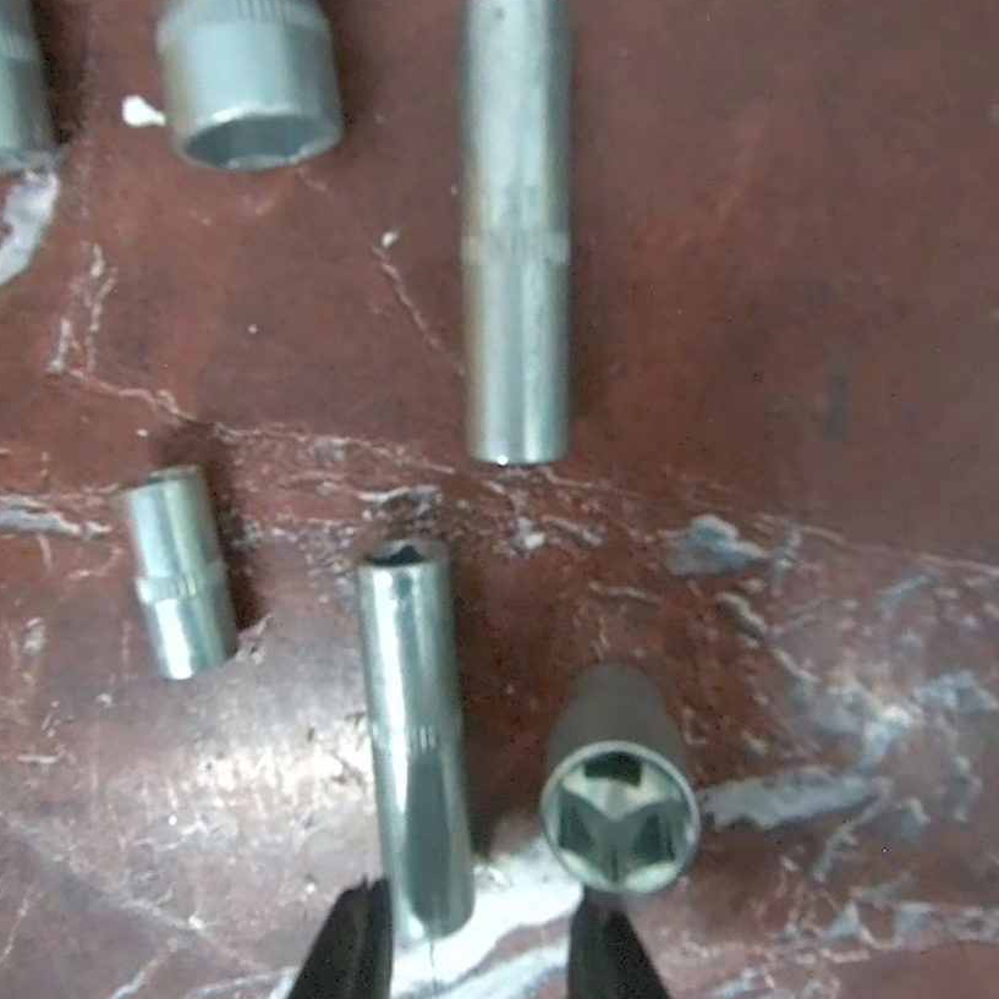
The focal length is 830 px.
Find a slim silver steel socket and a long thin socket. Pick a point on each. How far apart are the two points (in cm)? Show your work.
Slim silver steel socket: pixel (168, 509), depth ≈ 10.3 cm
Long thin socket: pixel (519, 29), depth ≈ 8.4 cm
Gap in the image plane ≈ 6.3 cm
Depth gap = 10.3 - 8.4 = 1.9 cm
Total distance = sqrt(gap in the image plane^2 + depth gap^2) = sqrt(6.3^2 + 1.9^2) = 6.6 cm
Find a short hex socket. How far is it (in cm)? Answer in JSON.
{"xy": [616, 799], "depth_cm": 9.3}
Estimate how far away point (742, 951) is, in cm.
11.1
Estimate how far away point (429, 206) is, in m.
0.099
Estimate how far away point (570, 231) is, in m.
0.097
